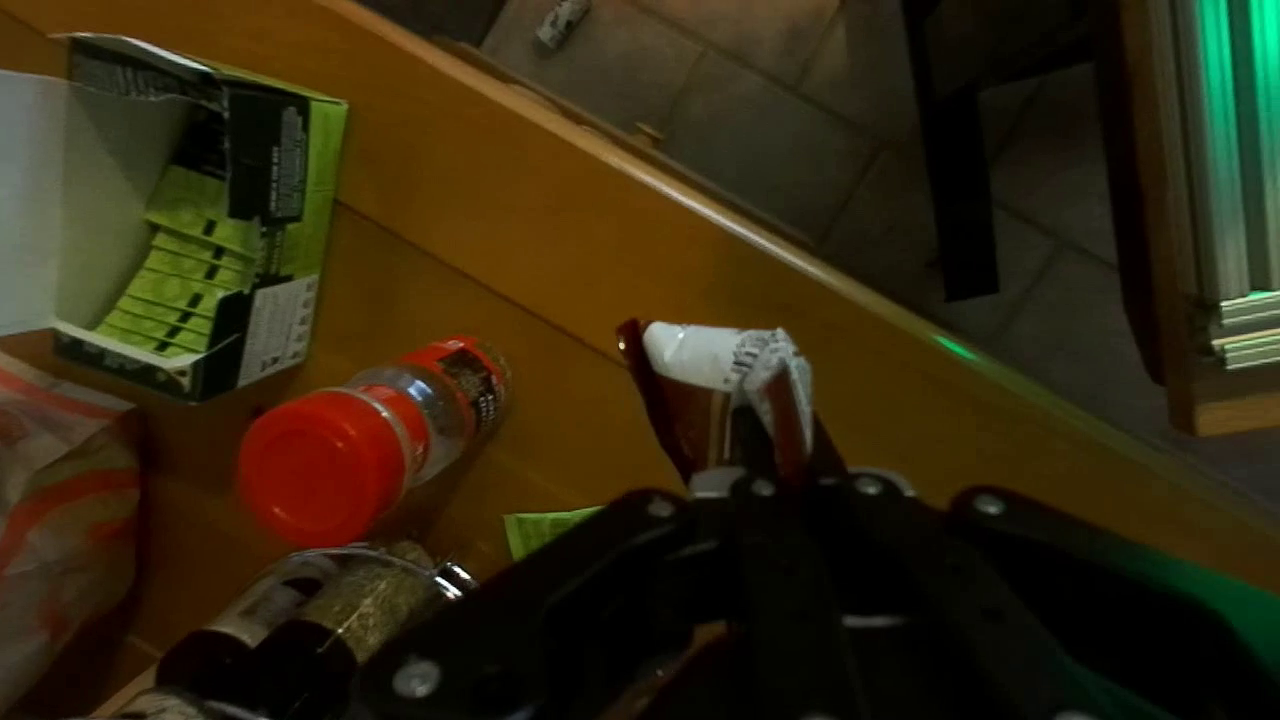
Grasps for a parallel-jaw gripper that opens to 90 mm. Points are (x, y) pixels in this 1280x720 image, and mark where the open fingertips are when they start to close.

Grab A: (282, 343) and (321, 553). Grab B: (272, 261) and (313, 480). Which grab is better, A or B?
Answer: A

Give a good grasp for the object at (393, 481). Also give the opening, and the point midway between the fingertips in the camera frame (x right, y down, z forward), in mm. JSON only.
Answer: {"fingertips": [[304, 366], [407, 535]], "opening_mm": 75, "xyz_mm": [-110, 33, 281]}

